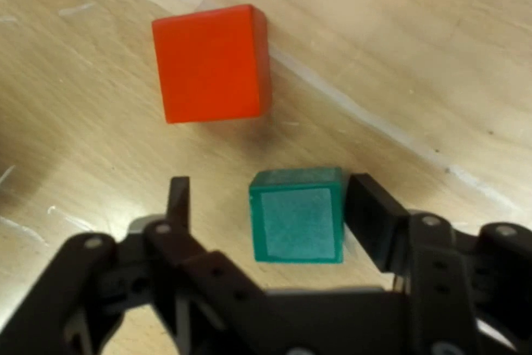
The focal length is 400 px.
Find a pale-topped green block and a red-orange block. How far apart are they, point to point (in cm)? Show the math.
Pale-topped green block: pixel (297, 224), depth ≈ 15.7 cm
Red-orange block: pixel (212, 66), depth ≈ 15.2 cm
Gap in the image plane ≈ 6.9 cm
Depth gap = 15.7 - 15.2 = 0.5 cm
Total distance = sqrt(gap in the image plane^2 + depth gap^2) = sqrt(6.9^2 + 0.5^2) = 6.9 cm
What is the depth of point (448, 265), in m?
0.093
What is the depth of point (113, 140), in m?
0.212
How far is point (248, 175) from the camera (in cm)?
19.2
